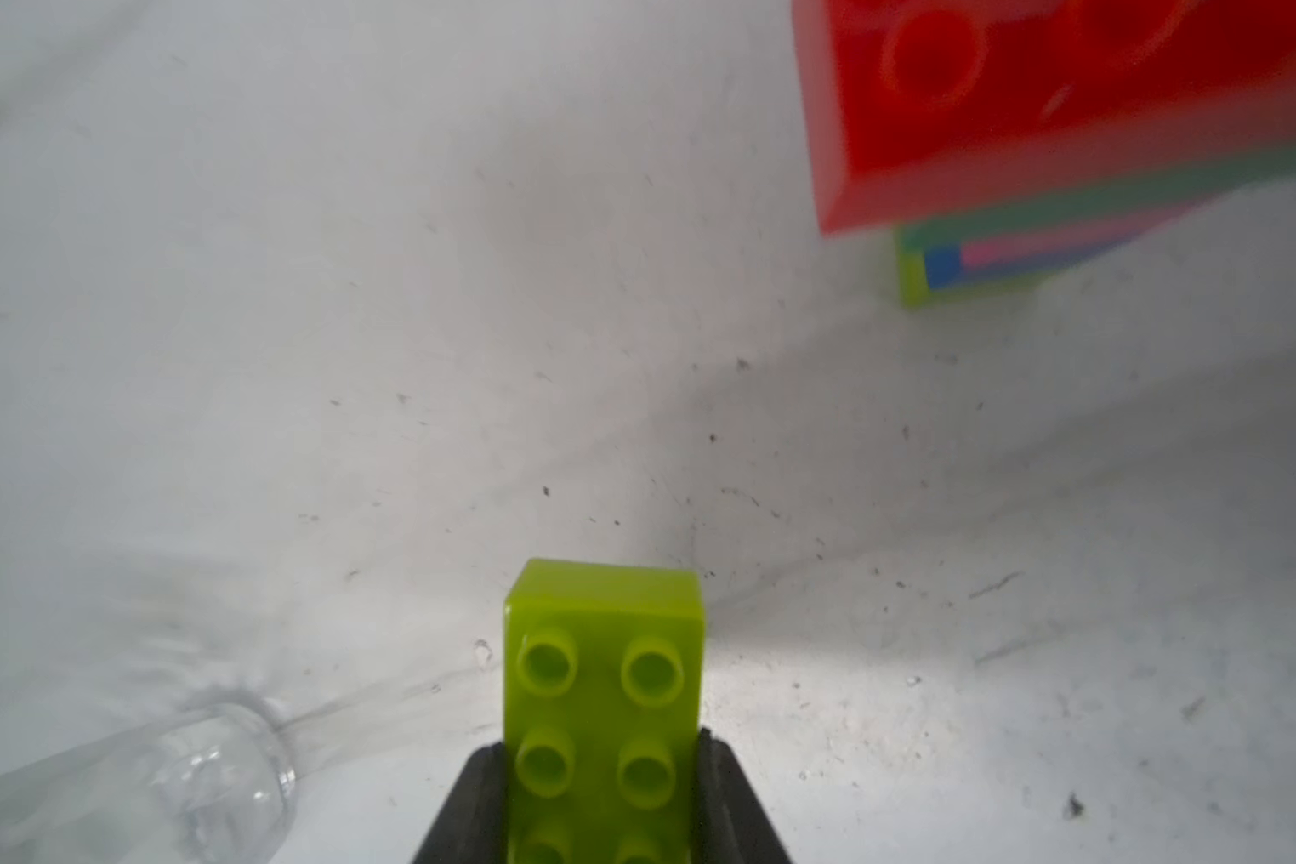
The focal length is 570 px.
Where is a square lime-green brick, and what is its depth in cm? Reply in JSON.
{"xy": [606, 627], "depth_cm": 8.7}
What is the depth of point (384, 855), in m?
0.184
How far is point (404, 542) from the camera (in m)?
0.179
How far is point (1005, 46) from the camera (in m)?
0.057
